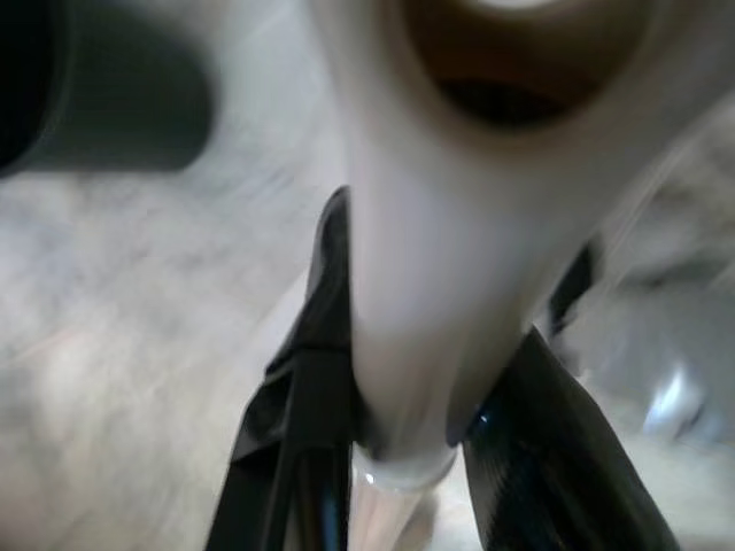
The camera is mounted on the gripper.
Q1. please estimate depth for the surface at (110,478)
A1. 883 millimetres

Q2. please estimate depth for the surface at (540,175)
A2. 60 millimetres

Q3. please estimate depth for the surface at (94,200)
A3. 832 millimetres

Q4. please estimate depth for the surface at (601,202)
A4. 66 millimetres

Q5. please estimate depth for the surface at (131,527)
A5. 883 millimetres

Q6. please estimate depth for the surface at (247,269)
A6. 742 millimetres

